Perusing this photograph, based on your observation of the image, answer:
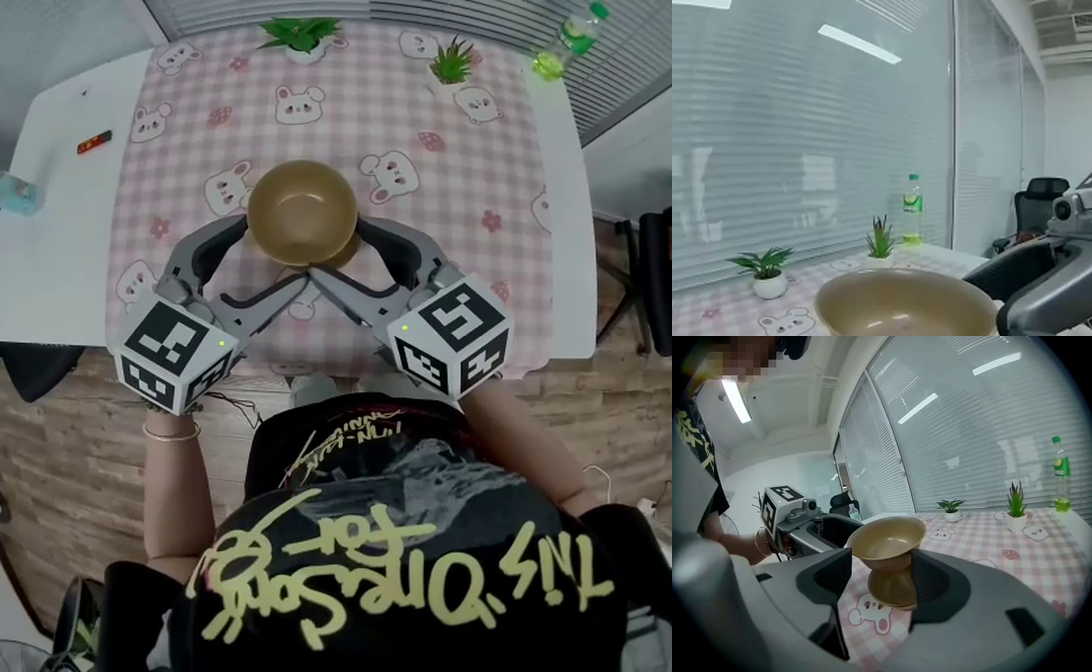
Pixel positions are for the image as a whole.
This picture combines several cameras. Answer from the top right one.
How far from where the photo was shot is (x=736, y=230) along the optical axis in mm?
453

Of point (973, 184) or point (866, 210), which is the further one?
point (973, 184)

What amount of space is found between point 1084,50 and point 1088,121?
908 mm

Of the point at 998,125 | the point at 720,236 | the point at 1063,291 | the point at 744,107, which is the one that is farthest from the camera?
the point at 998,125

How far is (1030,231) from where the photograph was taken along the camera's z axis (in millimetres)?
1288

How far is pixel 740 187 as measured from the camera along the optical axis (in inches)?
18.59

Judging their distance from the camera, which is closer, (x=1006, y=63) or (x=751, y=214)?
(x=751, y=214)

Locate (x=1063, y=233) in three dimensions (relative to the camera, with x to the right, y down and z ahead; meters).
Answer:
(0.155, 0.048, 0.140)

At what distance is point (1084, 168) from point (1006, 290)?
118.52 inches

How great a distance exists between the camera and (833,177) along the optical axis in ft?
2.050

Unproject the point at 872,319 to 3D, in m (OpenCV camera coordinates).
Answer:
(-0.009, 0.090, 0.111)

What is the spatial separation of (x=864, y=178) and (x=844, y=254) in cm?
23.9

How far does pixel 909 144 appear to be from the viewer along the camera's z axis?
32.26 inches

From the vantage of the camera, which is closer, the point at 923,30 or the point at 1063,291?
the point at 1063,291

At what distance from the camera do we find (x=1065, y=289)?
0.072 m

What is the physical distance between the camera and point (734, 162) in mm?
470

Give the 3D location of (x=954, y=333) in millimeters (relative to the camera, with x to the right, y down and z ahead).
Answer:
(40, 96, 97)

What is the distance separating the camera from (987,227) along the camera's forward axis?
1.234 m

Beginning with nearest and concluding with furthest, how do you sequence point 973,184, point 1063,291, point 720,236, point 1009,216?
point 1063,291, point 720,236, point 973,184, point 1009,216

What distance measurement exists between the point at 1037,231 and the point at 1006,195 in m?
0.363

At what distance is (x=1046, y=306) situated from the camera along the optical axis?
7.0 centimetres

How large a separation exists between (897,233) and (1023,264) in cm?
61.2

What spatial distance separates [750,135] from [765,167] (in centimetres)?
8.1
